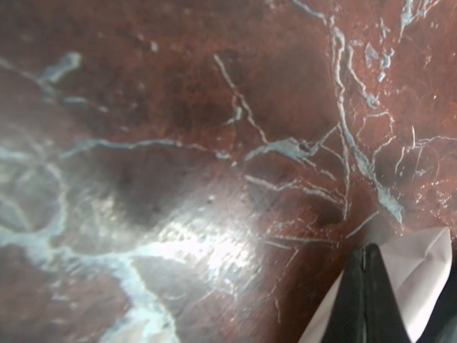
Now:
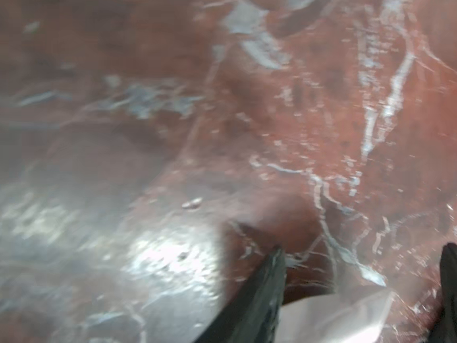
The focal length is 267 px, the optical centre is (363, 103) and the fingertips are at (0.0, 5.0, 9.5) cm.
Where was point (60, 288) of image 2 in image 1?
out of view
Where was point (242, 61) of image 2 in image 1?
out of view
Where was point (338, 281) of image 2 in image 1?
[350, 199]
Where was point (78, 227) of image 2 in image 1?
out of view
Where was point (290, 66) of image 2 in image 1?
out of view
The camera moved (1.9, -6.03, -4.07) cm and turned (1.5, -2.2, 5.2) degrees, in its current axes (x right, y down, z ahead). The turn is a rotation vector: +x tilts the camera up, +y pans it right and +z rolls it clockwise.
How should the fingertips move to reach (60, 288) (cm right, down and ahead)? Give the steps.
Match in image 1: out of view, so can't triangulate
Depth by eye ≈ 9.9 cm
Right of the camera ≈ -11.3 cm
Down from the camera ≈ 6.5 cm
From the fingertips = (right, down, depth) − fingertips = (-11.3, 6.5, 9.9) − (0.0, 5.0, 9.5) = (-11.3, 1.5, 0.4) cm
Between the fingers? no
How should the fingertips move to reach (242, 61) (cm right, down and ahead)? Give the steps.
Match in image 1: out of view, so can't triangulate
Depth by eye ≈ 11.6 cm
Right of the camera = (x − centre x) × depth ÷ focal length = (242 − 363) × 11.6 ÷ 267 = -5.3 cm
Down from the camera = (y − centre y) × depth ÷ focal length = (61 − 103) × 11.6 ÷ 267 = -1.8 cm
From the fingertips = (right, down, depth) − fingertips = (-5.3, -1.8, 11.6) − (0.0, 5.0, 9.5) = (-5.3, -6.8, 2.1) cm
Between the fingers? no
